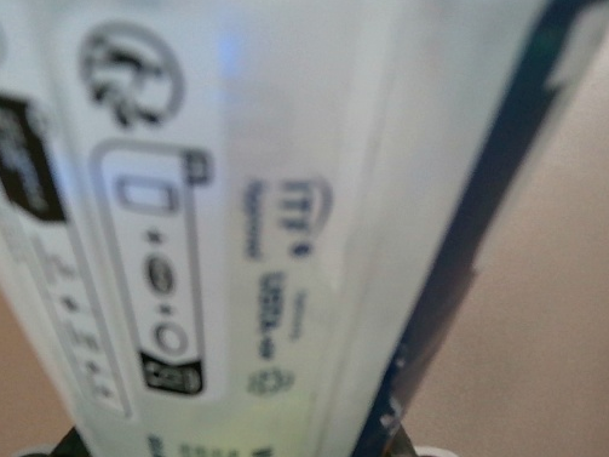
How far am I from the can located at (247, 196), measured at the fingertips?
128 millimetres
